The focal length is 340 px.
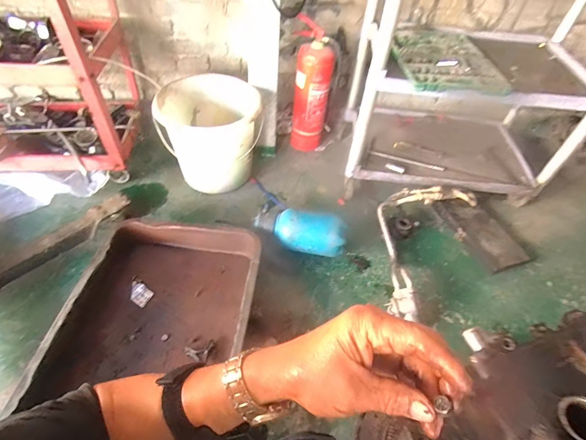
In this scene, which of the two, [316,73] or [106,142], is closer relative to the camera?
[106,142]

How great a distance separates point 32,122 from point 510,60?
5.421ft

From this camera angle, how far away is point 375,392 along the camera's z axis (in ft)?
0.727

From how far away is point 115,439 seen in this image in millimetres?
294

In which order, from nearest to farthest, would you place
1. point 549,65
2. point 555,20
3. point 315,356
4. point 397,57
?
point 315,356, point 397,57, point 549,65, point 555,20

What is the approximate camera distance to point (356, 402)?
0.220 metres

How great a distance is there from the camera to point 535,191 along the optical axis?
3.740ft

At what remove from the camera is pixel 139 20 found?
1.156 m

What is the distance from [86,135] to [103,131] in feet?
0.541

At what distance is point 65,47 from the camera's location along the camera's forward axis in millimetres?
842

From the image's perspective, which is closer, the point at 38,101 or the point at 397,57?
the point at 397,57

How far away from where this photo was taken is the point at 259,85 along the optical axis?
1156 mm

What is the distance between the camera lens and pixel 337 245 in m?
1.008

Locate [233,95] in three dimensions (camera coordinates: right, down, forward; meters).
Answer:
(-0.219, -0.459, 1.258)

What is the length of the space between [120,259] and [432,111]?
4.260 feet

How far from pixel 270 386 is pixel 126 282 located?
0.817 metres

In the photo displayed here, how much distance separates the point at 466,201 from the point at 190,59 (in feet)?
3.672

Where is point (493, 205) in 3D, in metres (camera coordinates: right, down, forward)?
(0.746, -0.055, 1.271)

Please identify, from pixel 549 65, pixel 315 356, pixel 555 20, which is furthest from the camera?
pixel 555 20

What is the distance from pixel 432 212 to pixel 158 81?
1.150m

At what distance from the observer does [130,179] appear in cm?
124.9

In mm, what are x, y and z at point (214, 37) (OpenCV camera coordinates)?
(-286, -660, 1235)
